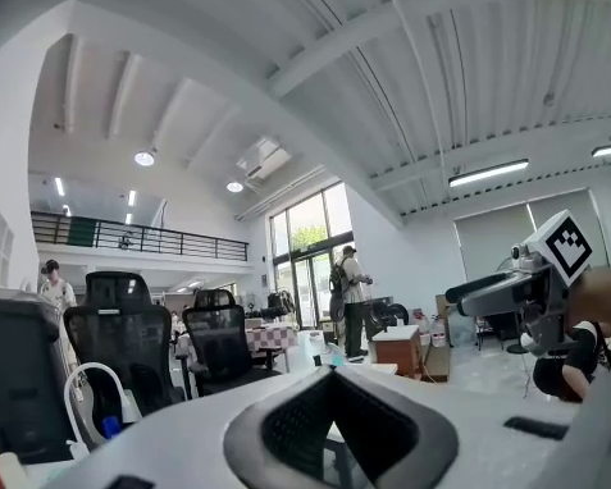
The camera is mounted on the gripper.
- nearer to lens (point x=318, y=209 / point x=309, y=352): point x=309, y=352
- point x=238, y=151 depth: 627 centimeters
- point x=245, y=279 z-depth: 776 centimeters
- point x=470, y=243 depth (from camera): 338 centimeters
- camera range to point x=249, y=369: 143 centimeters
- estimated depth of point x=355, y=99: 157 centimeters
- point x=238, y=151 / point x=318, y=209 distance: 332 centimeters
